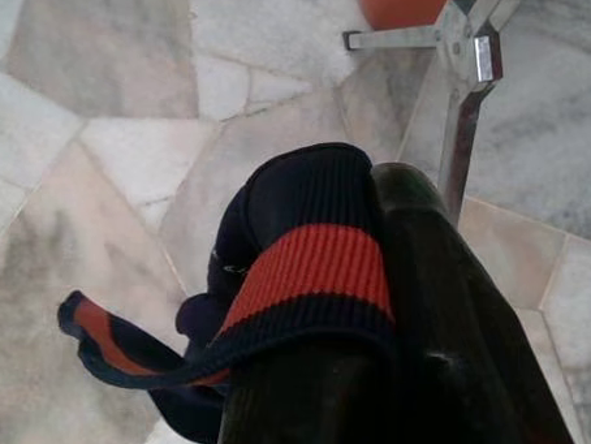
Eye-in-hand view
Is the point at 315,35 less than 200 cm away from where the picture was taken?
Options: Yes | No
Yes
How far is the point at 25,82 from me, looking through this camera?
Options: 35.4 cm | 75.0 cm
75.0 cm
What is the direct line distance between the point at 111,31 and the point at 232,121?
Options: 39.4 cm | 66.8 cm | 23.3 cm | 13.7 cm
23.3 cm
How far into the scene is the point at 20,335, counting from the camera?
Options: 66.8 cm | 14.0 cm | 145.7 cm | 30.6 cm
66.8 cm
